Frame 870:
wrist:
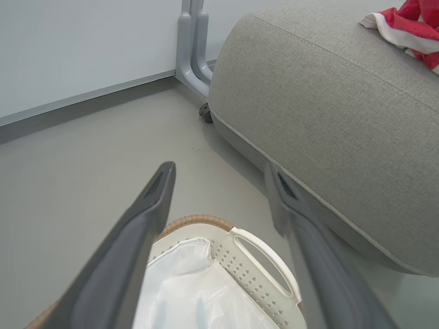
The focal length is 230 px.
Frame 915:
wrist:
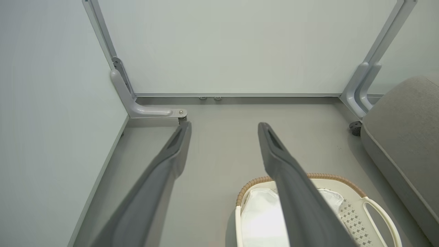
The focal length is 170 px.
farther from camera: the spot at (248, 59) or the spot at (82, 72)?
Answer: The spot at (248, 59).
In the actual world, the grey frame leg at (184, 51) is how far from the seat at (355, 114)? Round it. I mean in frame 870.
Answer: 51 cm.
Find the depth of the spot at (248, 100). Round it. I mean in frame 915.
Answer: 82 cm.
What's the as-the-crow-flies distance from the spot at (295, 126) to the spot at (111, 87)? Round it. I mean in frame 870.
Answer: 46 cm.
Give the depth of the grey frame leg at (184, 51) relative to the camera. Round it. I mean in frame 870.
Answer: 64 cm.
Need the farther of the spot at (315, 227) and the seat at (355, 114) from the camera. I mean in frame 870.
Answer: The seat at (355, 114).
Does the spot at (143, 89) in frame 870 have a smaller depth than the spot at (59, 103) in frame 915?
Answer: Nope.
